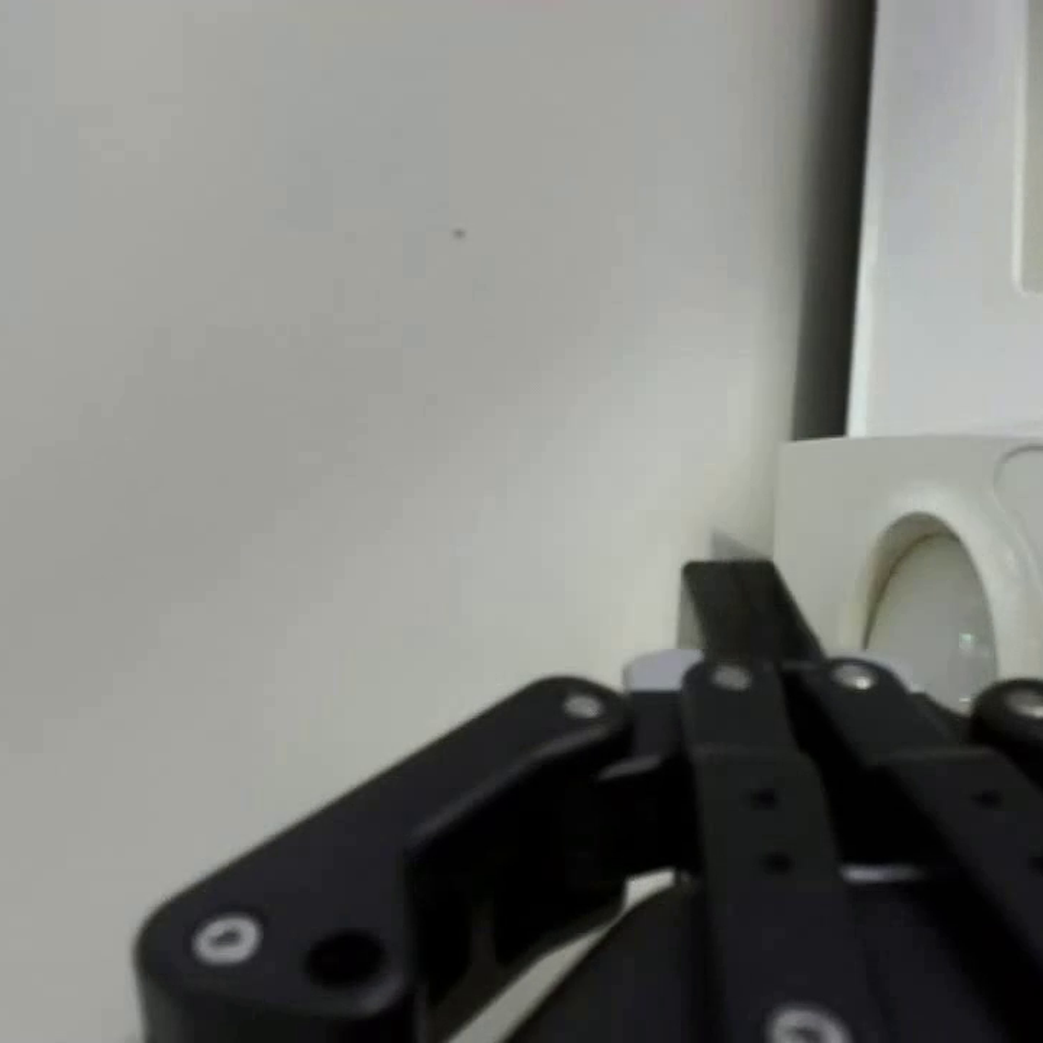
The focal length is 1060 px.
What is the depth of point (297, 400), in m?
0.125
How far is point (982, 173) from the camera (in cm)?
22.3
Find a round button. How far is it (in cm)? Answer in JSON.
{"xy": [932, 614], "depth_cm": 17.3}
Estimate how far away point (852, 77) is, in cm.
27.3
